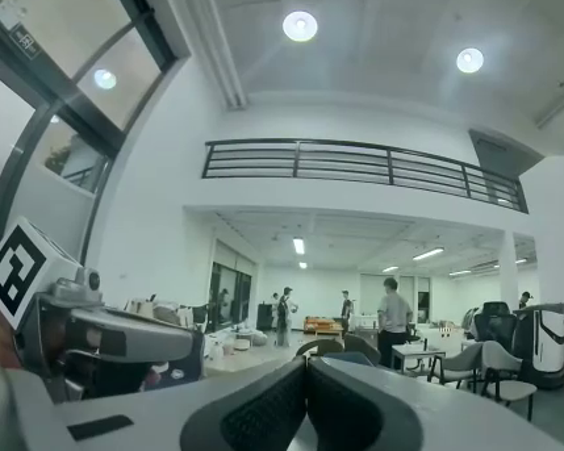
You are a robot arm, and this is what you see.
Query: Please identify which of pixel (360, 274) and pixel (150, 111) is nearest the camera.
Result: pixel (150, 111)
Query: What's the camera depth reading for pixel (246, 163), in metres? Number only.
Result: 3.58
Query: Depth estimate for pixel (400, 132), please. Report lengths in metres. Number only.
Result: 3.68
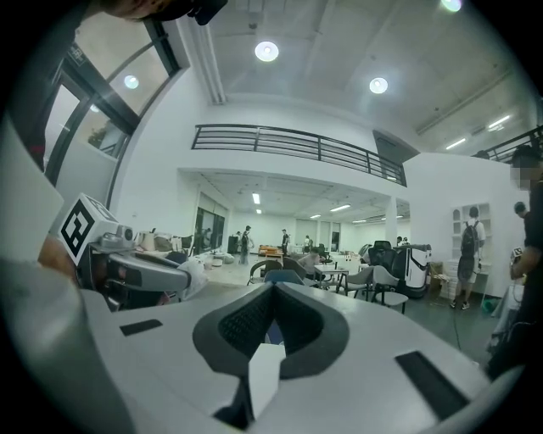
Query: Please identify which of pixel (196, 154) and pixel (246, 191) is nearest the camera.
Result: pixel (196, 154)
Query: What's the camera depth reading for pixel (205, 141), in metres? Number only.
Result: 2.85
Query: Depth estimate for pixel (243, 276), please. Report lengths in metres. Number only.
Result: 3.88
